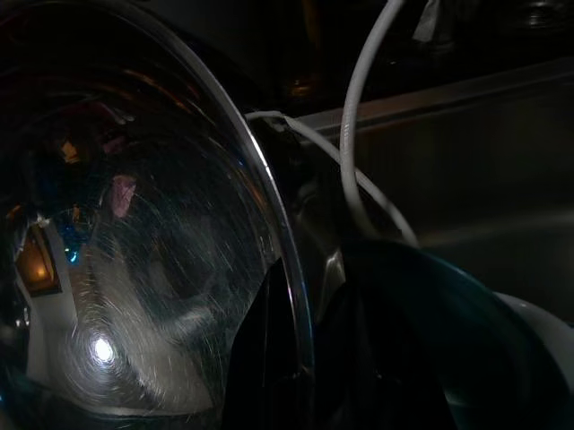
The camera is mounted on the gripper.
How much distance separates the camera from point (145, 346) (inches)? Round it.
6

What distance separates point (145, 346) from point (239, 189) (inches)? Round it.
3

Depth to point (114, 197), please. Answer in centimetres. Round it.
14

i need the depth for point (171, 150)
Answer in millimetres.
120

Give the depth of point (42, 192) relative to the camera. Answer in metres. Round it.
0.14

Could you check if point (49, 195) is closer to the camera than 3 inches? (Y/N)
N.

